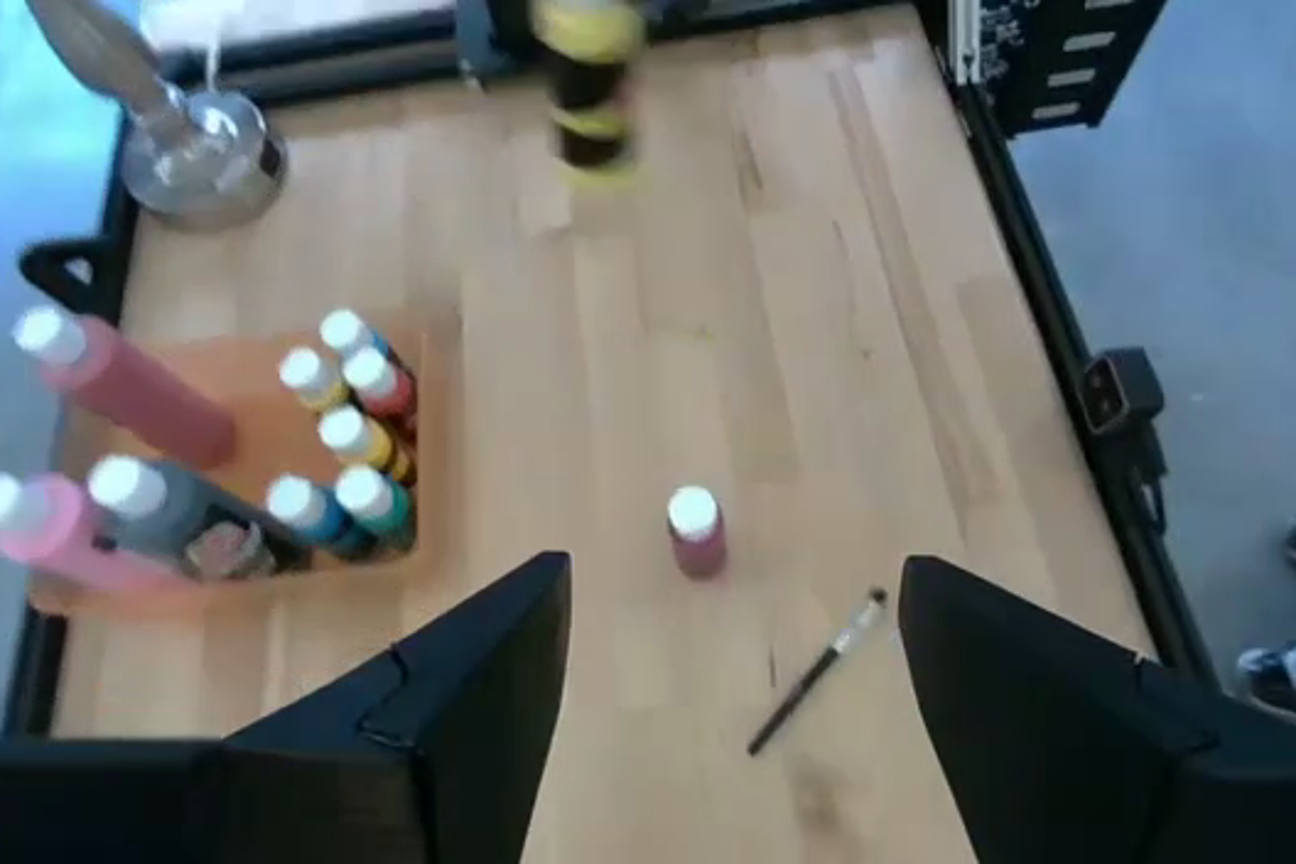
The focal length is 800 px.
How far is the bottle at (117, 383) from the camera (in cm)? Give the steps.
Actual size ≈ 16.5 cm
Edges: (23, 314), (223, 461)
Size in pixels = √((223 − 23)² + (461 − 314)²) = 248 px
Depth = focal length × actual size ÷ size in pixels = 800 × 16.5 ÷ 248 = 53.2 cm
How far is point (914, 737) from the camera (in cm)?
47.7
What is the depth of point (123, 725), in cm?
52.1
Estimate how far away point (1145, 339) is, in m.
1.476
